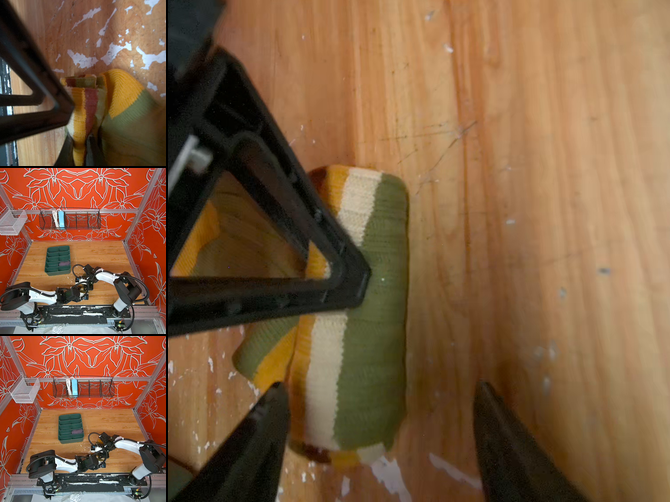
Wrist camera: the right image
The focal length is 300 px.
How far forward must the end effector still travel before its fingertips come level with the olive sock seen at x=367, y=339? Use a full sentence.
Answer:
Ignoring sideways offset, the olive sock seen at x=367, y=339 is ahead of the fingertips along the gripper's axis by 16 millimetres.
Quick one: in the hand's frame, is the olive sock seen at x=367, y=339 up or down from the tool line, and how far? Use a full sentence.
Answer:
The up/down move of the end effector in its own frame that lines it up with the olive sock seen at x=367, y=339 is 8 millimetres up.
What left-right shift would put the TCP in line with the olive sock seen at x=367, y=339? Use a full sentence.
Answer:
Compared with the fingertips, the olive sock seen at x=367, y=339 sits off to the side by 2 millimetres left.
